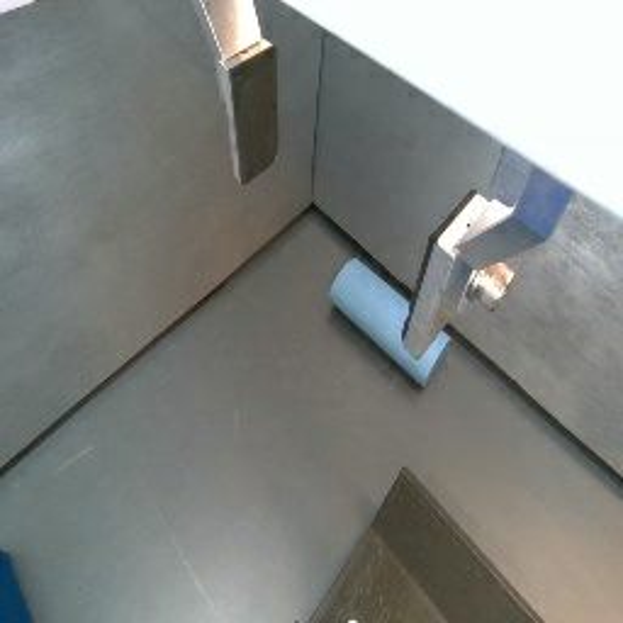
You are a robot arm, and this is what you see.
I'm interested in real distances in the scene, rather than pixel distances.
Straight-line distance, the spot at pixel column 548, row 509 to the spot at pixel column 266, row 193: 30.9 cm.
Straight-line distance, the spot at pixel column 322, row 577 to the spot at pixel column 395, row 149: 28.4 cm.
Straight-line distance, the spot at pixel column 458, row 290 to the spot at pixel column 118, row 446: 27.3 cm.
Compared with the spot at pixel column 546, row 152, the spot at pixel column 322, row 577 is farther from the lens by 18.7 cm.
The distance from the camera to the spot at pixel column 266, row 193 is 37.9 cm.
